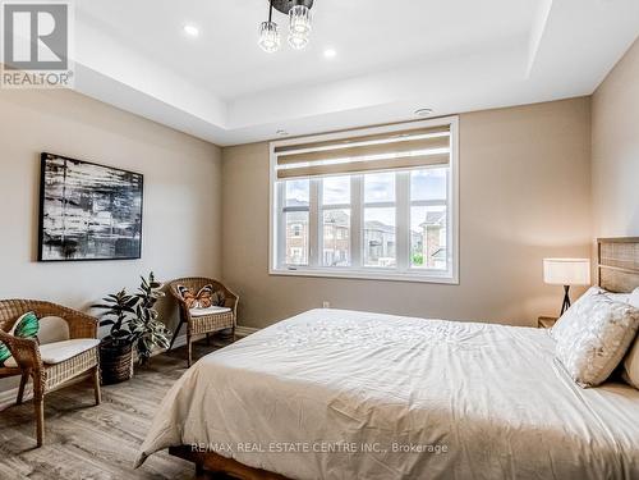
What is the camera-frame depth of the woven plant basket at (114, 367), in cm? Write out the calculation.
Opposite edges: (116, 344), (116, 383)
Real span across the line of sight ≈ 35.1 cm
Span in pixels = 383 - 344 = 39 px
Focal length ≈ 330 px
Distance from the camera = focal length · real span / span in pixels = 330 · 35.1 / 39 = 297.0 cm
